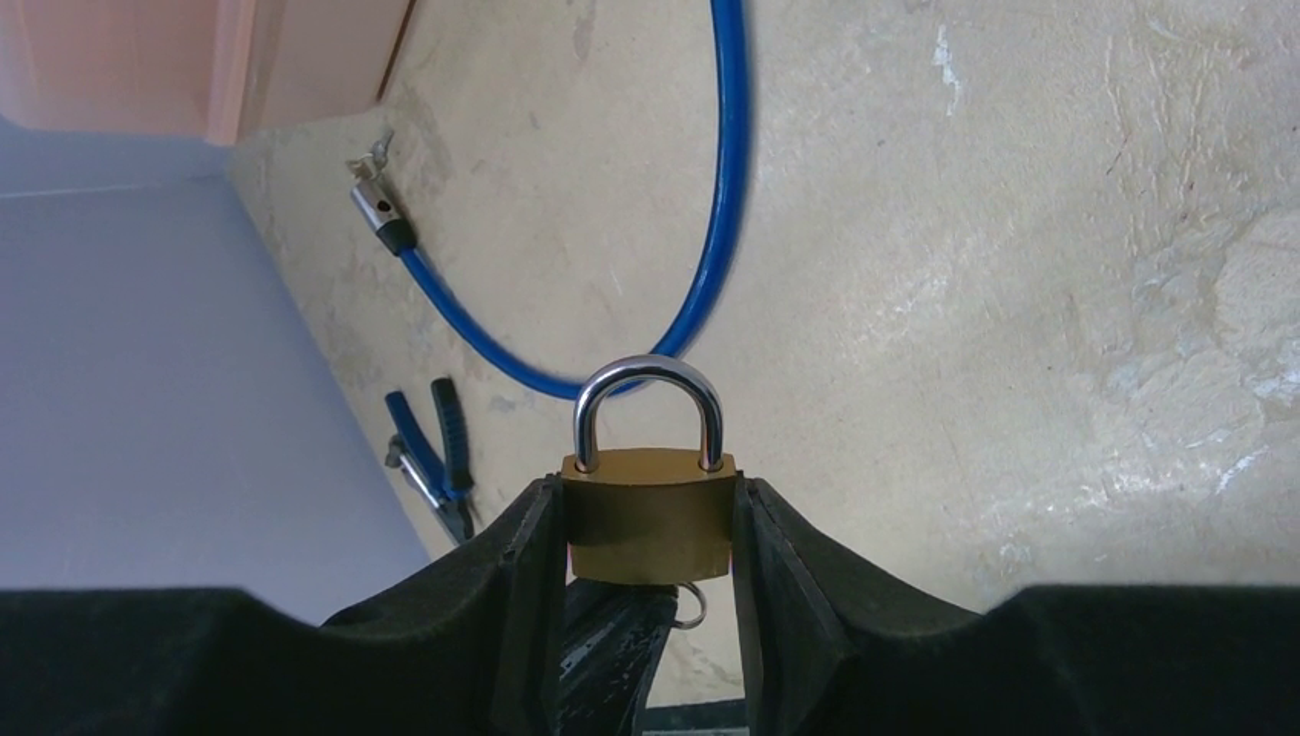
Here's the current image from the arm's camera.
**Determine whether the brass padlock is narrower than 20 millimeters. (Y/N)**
N.

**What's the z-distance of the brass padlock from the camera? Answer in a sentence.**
The depth of the brass padlock is 144 millimeters.

